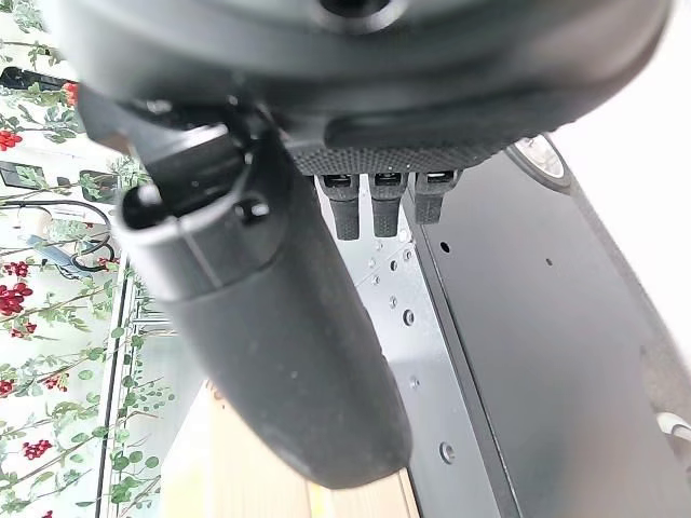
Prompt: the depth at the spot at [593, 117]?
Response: 53.0 centimeters

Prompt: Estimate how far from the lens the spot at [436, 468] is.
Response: 22.1 centimeters

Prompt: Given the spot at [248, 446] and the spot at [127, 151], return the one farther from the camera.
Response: The spot at [248, 446]

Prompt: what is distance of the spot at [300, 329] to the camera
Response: 6.5 centimeters

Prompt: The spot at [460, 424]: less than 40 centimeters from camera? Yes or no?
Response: Yes

